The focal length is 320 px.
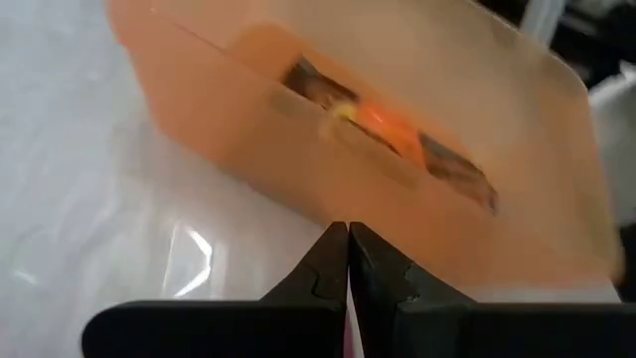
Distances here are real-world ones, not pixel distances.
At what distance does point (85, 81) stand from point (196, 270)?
9.5cm

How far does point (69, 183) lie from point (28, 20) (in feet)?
0.275

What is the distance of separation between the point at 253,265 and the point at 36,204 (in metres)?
0.077

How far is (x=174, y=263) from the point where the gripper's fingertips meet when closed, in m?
0.064

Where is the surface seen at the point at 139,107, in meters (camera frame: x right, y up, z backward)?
(-0.079, 0.032, -0.139)

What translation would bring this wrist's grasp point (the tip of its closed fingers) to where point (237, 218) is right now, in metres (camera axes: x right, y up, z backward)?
(-0.044, 0.004, -0.022)

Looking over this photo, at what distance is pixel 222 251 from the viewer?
123mm

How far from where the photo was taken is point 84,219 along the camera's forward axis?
0.366ft

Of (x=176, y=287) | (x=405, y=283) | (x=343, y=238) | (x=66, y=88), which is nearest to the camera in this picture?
(x=405, y=283)

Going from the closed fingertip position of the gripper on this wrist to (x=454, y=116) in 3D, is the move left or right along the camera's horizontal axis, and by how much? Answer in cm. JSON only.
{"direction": "right", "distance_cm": 8.1}

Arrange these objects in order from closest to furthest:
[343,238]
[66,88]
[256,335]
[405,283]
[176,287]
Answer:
1. [256,335]
2. [405,283]
3. [343,238]
4. [176,287]
5. [66,88]

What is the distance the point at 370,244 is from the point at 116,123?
11.5 cm

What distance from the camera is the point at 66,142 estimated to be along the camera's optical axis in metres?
0.121

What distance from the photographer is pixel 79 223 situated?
110 millimetres

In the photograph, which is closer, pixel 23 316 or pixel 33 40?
pixel 23 316

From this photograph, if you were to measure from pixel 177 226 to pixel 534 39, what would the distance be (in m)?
0.331

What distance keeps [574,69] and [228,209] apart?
48.9 cm

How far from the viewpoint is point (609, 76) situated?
42.9 cm

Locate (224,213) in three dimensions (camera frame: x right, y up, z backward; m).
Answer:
(-0.039, -0.013, -0.130)

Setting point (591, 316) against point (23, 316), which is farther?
point (23, 316)

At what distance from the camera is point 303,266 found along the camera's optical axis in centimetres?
7.2

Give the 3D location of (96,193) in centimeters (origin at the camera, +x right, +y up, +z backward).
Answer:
(-8.2, -0.4, -11.7)

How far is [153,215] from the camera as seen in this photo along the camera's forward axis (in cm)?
12.0

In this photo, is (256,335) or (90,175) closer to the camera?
(256,335)

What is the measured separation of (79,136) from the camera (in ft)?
0.408

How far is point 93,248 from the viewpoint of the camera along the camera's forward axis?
0.355 ft

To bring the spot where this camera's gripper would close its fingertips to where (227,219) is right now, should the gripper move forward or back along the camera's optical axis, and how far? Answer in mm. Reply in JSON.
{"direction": "forward", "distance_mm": 20}
